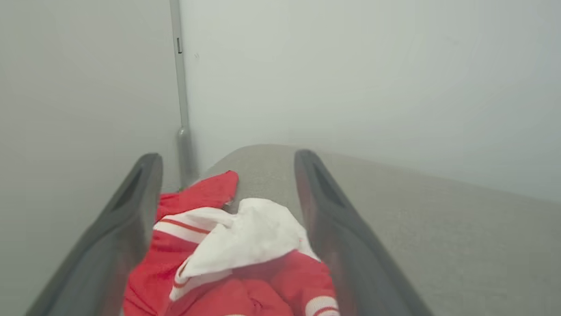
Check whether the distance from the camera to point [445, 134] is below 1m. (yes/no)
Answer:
Yes
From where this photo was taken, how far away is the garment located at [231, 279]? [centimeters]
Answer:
The depth is 26.7cm.
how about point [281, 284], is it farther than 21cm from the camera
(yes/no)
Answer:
Yes
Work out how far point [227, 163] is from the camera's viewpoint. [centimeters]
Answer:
The depth is 51.7cm.
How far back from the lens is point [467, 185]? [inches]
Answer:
Its depth is about 18.8in.
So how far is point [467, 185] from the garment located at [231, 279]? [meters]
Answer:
It comes to 0.363m.
